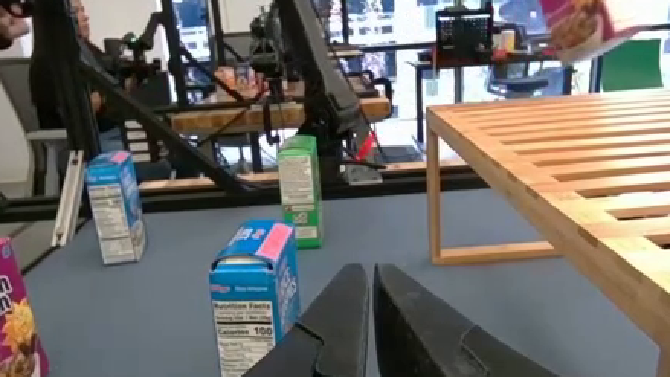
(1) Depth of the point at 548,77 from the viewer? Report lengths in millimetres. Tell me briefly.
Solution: Measured from the camera, the point at 548,77 is 4481 mm away.
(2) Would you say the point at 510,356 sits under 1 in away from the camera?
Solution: no
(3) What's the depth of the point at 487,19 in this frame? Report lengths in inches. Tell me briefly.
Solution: Measured from the camera, the point at 487,19 is 156.3 in away.
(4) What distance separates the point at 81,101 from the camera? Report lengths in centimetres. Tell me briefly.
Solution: The distance from the camera to the point at 81,101 is 71.0 cm.
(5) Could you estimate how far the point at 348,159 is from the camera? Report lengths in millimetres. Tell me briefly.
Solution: The point at 348,159 is at a depth of 784 mm.
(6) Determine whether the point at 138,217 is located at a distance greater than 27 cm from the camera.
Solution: yes
